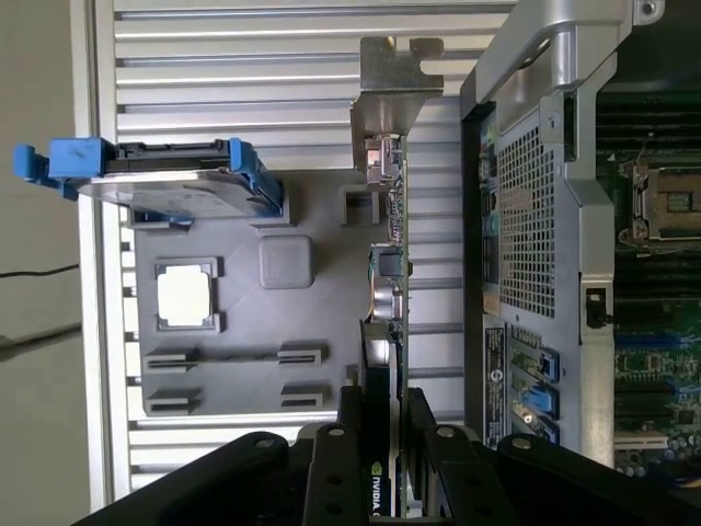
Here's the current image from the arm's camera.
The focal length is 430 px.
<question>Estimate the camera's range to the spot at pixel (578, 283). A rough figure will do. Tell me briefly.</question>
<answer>Roughly 209 mm from the viewpoint.</answer>
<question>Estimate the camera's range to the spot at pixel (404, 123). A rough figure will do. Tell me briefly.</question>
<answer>Roughly 150 mm from the viewpoint.</answer>
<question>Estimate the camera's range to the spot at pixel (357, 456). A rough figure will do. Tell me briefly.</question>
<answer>Roughly 101 mm from the viewpoint.</answer>
